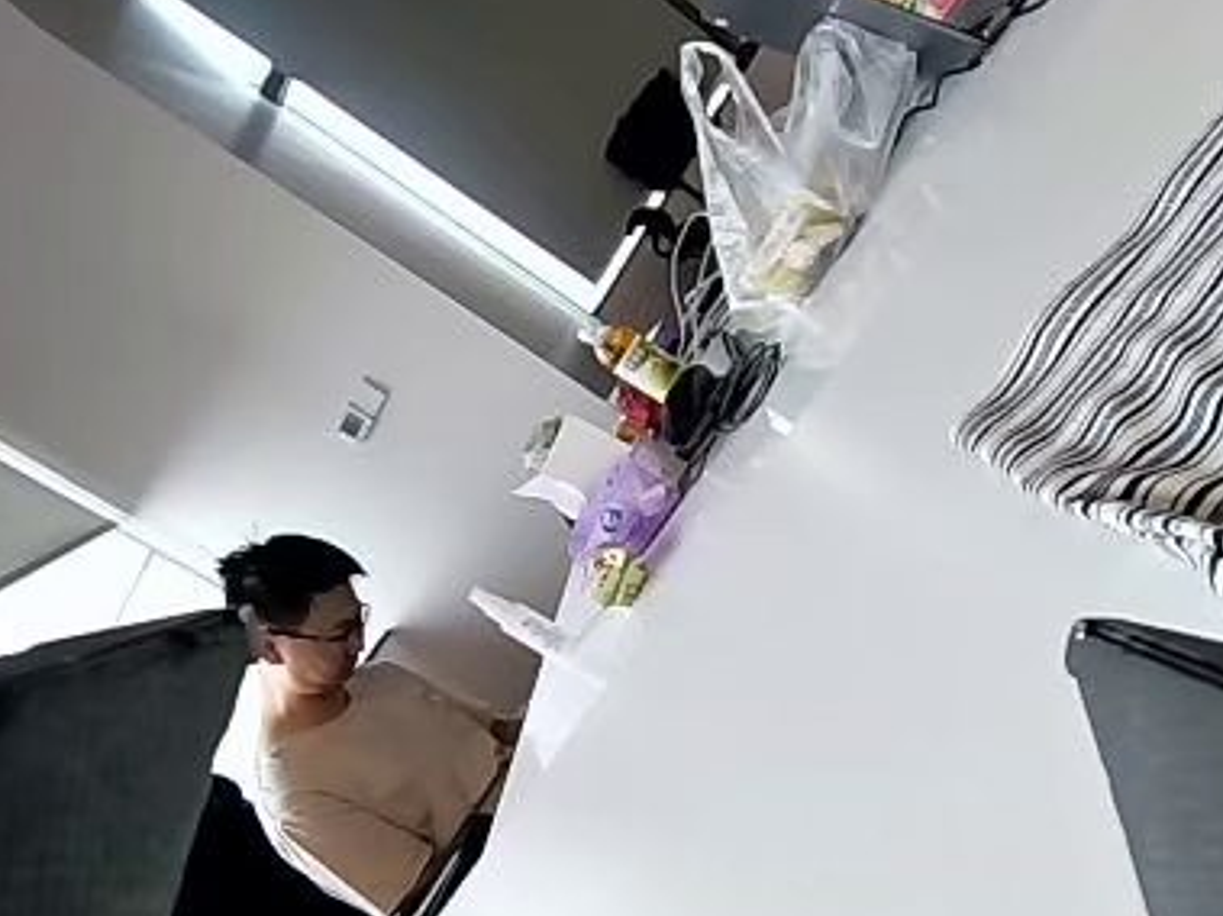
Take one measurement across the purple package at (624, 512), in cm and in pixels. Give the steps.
Physical span ≈ 11.1 cm
Opposite edges: (599, 550), (664, 453)
Span in the image = √((664 - 599)² + (550 - 453)²) = 117 px
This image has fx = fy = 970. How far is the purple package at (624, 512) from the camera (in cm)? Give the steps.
Distance = focal length · physical span / span in the image = 970 · 11.1 / 117 = 92.0 cm
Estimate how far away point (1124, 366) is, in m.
0.322
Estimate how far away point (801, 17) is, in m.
0.898
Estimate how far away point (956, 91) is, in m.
0.816
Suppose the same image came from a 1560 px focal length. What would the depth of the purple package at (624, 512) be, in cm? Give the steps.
Distance = focal length · physical span / span in the image = 1560 · 11.1 / 117 = 148.0 cm
